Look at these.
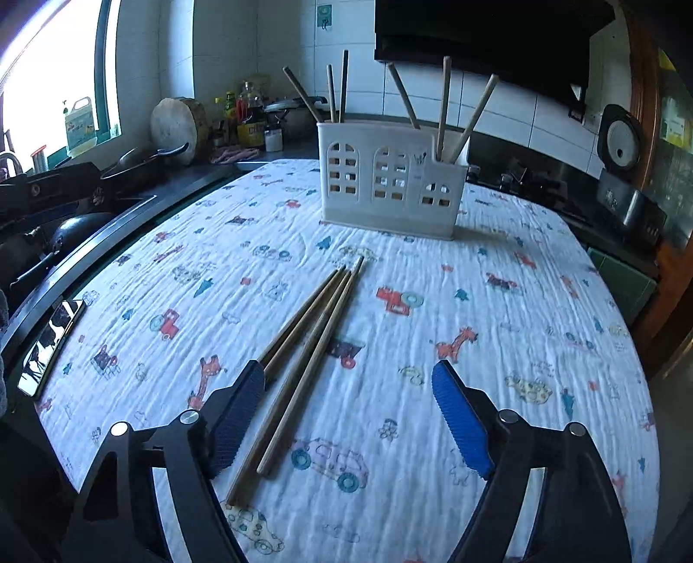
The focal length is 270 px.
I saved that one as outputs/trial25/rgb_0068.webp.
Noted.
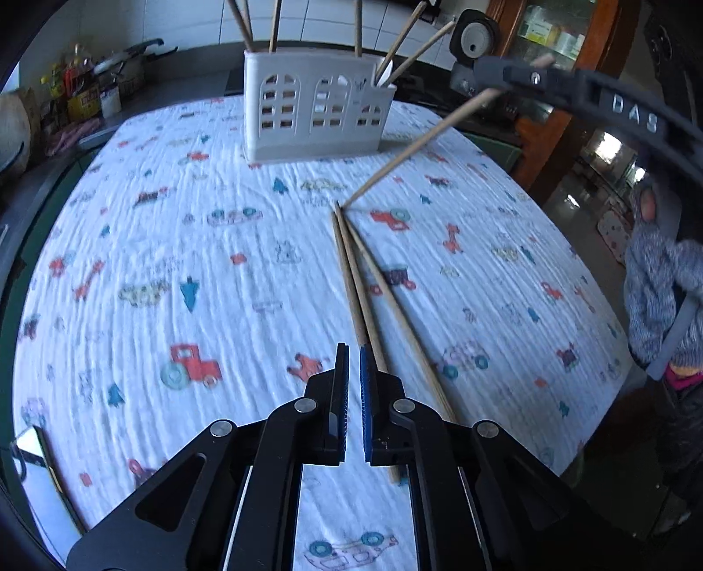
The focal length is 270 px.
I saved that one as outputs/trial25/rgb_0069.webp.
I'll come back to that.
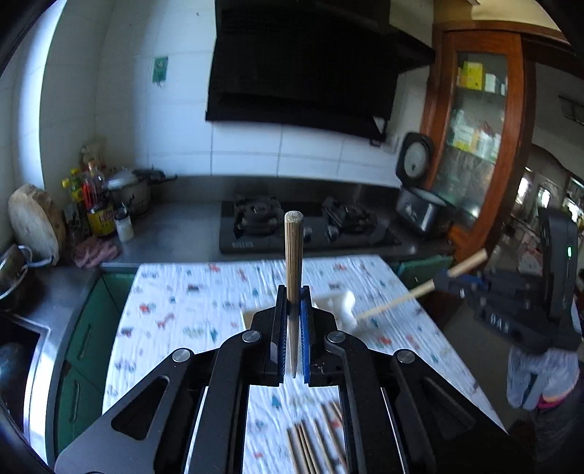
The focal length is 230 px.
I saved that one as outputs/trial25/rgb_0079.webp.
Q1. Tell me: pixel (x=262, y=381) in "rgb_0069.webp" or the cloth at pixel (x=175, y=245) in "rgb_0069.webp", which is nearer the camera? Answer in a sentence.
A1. It looks like pixel (x=262, y=381) in "rgb_0069.webp" is nearer.

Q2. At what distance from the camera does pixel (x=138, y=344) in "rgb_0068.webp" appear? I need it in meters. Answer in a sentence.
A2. It's 0.201 m away.

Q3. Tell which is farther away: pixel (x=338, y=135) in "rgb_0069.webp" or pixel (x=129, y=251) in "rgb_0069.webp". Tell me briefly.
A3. Pixel (x=338, y=135) in "rgb_0069.webp", by depth.

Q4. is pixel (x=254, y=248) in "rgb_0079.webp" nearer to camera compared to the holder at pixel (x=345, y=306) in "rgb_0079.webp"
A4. no

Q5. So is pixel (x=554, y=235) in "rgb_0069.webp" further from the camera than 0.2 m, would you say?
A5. yes

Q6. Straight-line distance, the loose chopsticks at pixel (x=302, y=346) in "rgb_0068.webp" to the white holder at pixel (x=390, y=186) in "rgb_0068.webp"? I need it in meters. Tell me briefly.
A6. Around 0.223 m.

